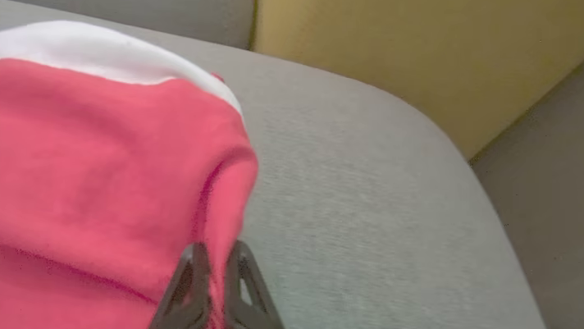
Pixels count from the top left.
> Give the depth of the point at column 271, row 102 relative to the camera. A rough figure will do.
11 in
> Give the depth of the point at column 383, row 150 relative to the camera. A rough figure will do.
12 in
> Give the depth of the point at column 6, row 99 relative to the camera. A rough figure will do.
6 in
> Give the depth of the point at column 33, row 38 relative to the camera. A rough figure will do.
7 in
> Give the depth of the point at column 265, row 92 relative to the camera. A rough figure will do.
11 in
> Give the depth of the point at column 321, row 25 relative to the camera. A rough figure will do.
16 in
